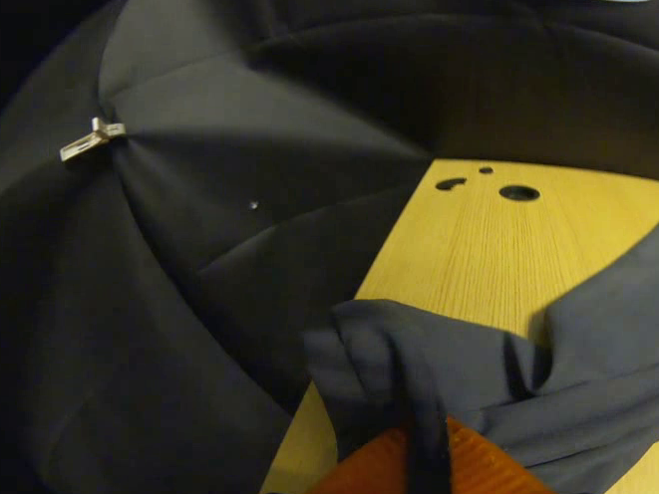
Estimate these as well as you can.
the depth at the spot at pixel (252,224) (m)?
I'd say 0.473 m.
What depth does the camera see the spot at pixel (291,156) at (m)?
Close to 0.450 m.
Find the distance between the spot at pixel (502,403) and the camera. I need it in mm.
About 134 mm.
